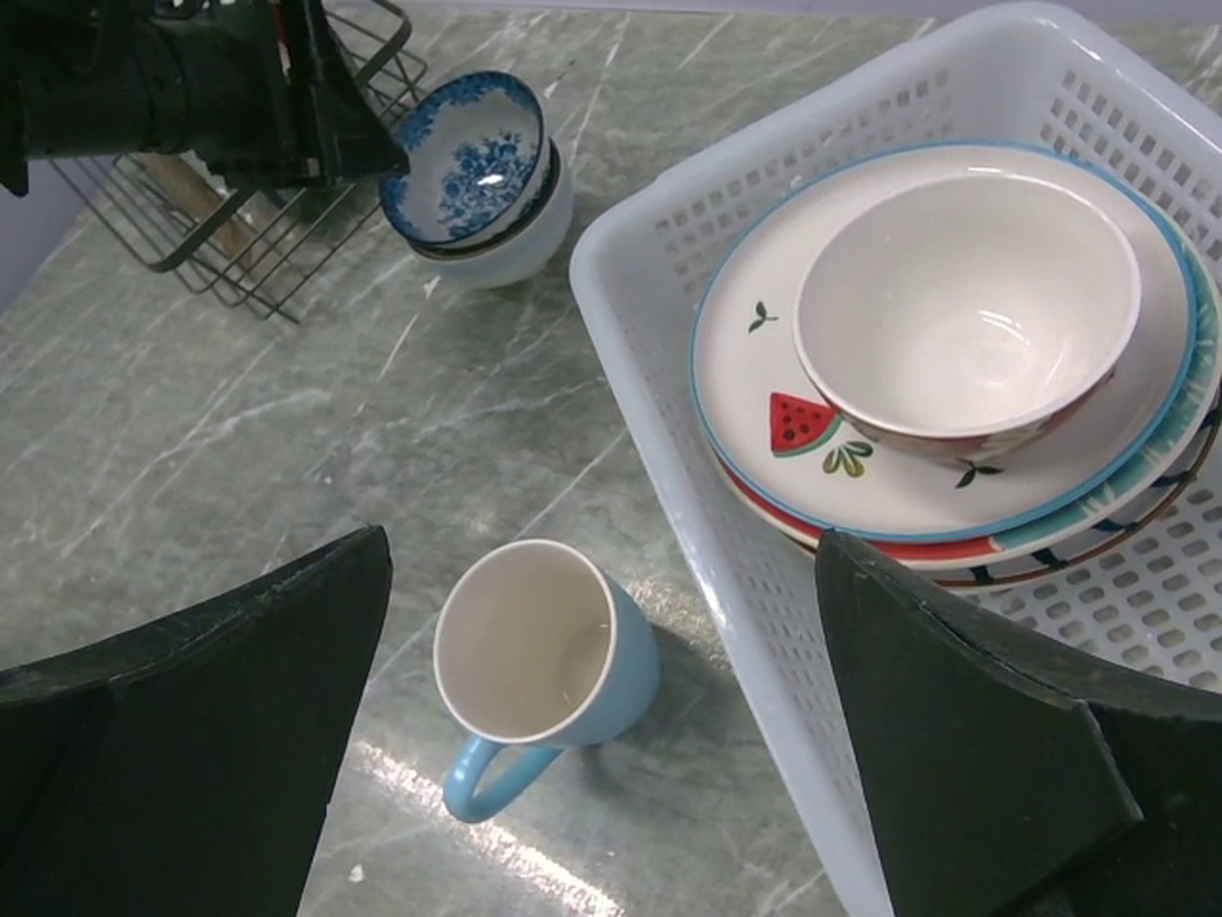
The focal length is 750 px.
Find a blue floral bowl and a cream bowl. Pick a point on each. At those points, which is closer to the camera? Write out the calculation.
Blue floral bowl: pixel (472, 142), depth ≈ 50.5 cm
Cream bowl: pixel (965, 314), depth ≈ 29.4 cm
Comparison: 29.4 < 50.5
Answer: cream bowl
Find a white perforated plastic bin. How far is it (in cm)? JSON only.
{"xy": [1024, 71], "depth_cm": 35.9}
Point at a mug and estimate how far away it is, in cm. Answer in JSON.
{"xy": [545, 650], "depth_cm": 37.9}
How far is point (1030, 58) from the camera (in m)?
0.353
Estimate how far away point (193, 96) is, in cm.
33.7
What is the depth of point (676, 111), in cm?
54.9
